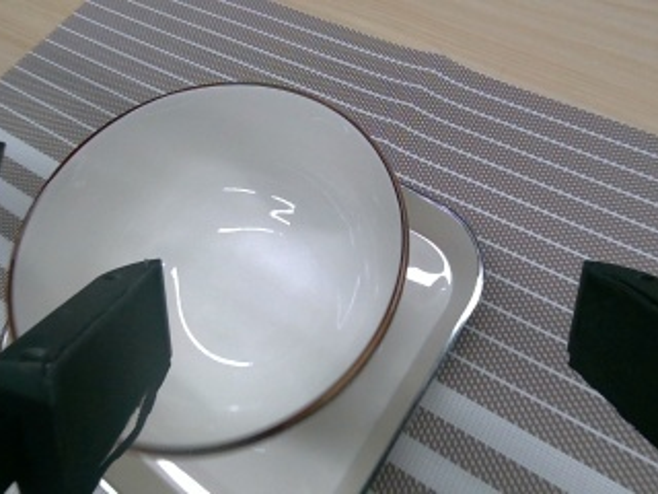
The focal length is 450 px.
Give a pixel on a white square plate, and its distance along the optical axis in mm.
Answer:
(439, 278), 183 mm

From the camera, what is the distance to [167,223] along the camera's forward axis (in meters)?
0.174

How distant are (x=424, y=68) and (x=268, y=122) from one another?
0.119 meters

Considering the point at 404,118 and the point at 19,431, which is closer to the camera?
the point at 19,431

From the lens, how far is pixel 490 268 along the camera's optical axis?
7.34 inches

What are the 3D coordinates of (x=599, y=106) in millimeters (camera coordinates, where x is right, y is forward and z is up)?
(133, 218, 69)

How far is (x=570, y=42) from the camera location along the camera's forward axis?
9.33 inches

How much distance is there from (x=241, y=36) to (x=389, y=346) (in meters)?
0.198

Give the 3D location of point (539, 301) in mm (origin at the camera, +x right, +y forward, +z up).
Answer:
(84, 179, -22)

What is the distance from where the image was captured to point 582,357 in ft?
0.286

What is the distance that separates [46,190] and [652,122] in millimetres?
256

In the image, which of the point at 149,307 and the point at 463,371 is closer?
the point at 149,307

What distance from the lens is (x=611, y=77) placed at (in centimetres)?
22.5

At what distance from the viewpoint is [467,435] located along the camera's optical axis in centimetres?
16.0

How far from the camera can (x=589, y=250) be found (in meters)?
0.186

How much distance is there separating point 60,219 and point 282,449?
0.109m

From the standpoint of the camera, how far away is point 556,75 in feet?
0.749

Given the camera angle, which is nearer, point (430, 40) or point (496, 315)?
point (496, 315)
